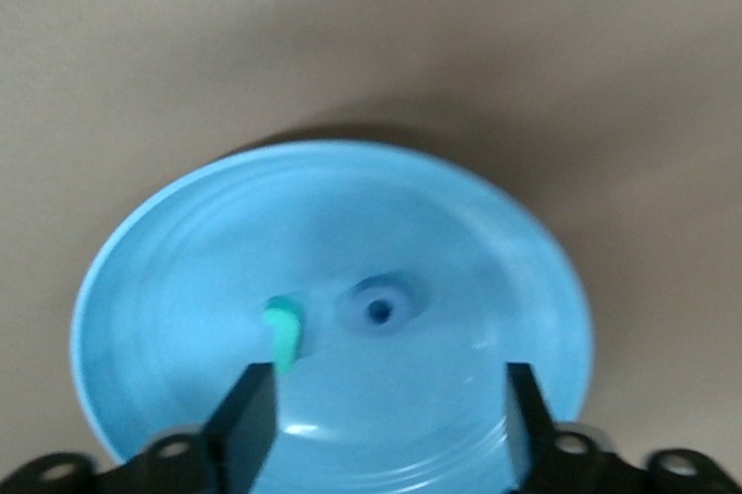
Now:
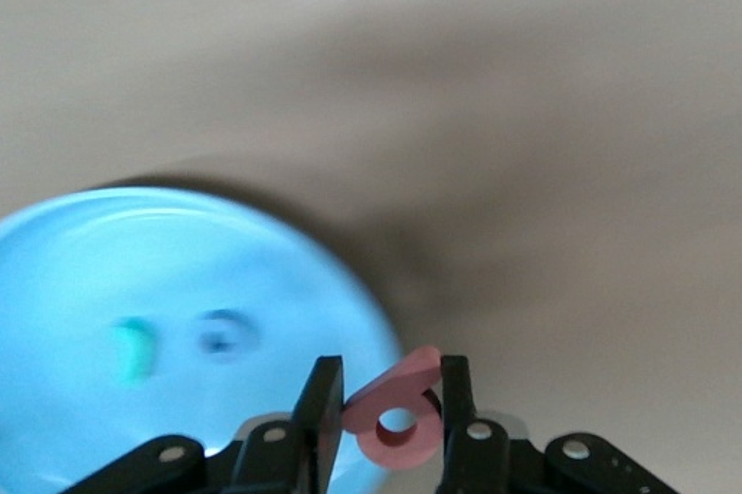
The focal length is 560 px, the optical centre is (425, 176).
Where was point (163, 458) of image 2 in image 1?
on the gripper
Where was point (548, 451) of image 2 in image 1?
on the gripper
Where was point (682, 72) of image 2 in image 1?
out of view
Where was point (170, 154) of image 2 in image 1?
[304, 108]
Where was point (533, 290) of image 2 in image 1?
[709, 210]
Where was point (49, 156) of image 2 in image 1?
[167, 128]
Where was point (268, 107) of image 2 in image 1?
[412, 37]
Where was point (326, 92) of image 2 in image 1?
[477, 12]
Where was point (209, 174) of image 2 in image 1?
[349, 126]
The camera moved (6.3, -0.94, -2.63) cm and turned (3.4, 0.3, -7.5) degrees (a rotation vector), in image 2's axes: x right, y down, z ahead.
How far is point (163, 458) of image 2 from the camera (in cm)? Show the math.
Same point in image 1: it moves with the camera, so can't triangulate
Depth ≈ 10.6 cm
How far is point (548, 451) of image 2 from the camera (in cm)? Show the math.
Same point in image 1: it moves with the camera, so can't triangulate
Depth ≈ 10.9 cm
